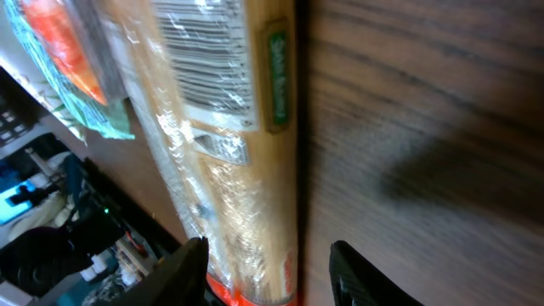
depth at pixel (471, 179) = 7.6 cm
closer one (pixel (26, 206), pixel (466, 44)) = pixel (466, 44)
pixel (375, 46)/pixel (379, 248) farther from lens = pixel (379, 248)
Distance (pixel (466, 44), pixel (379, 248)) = 8.6 cm
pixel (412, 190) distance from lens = 9.0 cm
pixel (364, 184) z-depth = 10.2 cm
